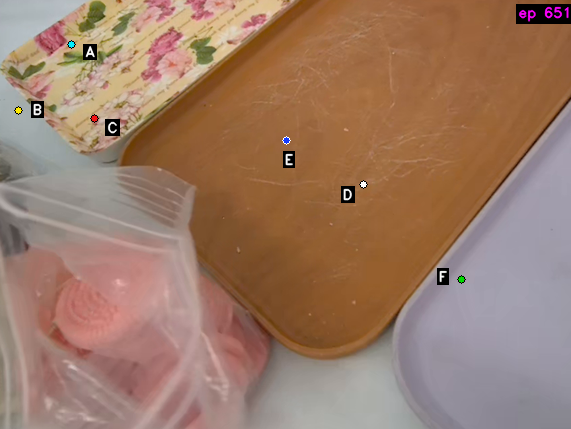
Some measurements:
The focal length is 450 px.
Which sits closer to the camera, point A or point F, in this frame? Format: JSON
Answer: {"estimate": "point F"}
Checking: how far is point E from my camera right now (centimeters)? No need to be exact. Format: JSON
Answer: {"estimate_cm": 30}
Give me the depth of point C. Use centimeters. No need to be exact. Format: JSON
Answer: {"estimate_cm": 37}
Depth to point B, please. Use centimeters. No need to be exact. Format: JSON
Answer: {"estimate_cm": 42}
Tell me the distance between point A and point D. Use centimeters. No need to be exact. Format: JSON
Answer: {"estimate_cm": 35}
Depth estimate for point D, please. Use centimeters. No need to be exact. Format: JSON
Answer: {"estimate_cm": 26}
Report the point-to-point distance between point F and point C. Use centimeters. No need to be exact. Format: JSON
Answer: {"estimate_cm": 30}
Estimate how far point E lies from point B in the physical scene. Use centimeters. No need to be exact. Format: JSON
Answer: {"estimate_cm": 27}
